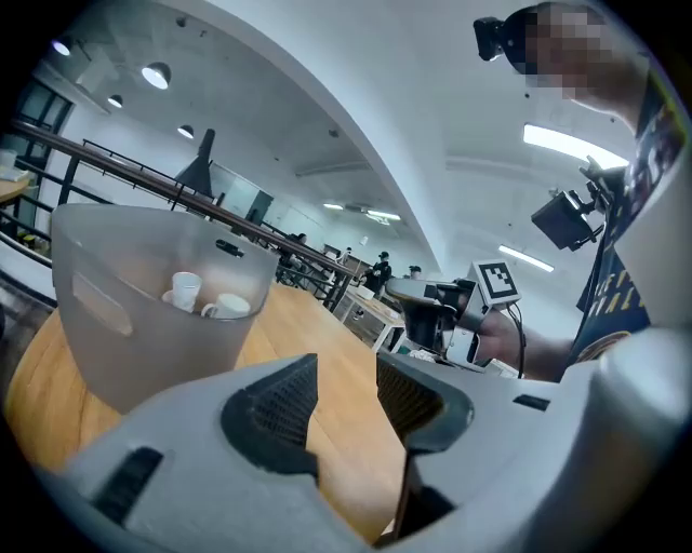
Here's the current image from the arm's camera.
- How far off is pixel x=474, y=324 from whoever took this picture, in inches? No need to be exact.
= 7
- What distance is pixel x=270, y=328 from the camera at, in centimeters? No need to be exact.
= 48
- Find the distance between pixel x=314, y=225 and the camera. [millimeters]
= 6228
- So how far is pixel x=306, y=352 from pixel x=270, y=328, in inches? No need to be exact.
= 5
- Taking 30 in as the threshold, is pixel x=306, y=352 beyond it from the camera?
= no
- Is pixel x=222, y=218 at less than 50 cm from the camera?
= no
